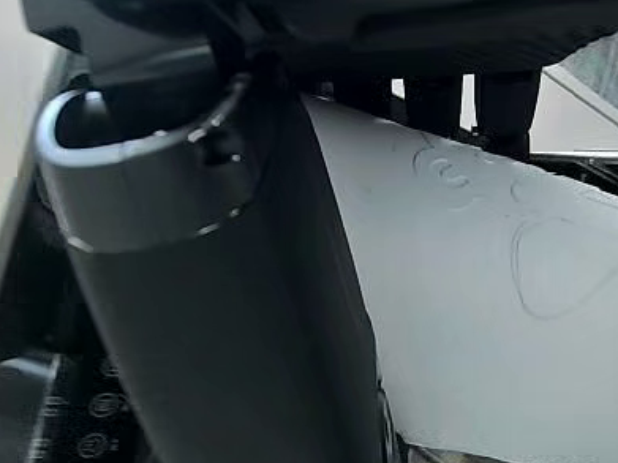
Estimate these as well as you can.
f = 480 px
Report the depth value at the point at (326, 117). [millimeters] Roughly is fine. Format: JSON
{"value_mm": 102}

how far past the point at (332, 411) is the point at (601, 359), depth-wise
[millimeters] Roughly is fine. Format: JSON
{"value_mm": 21}

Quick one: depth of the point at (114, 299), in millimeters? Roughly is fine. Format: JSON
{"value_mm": 66}

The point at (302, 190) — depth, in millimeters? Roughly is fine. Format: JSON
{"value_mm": 68}

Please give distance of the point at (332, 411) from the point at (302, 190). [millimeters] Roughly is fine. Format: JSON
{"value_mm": 36}

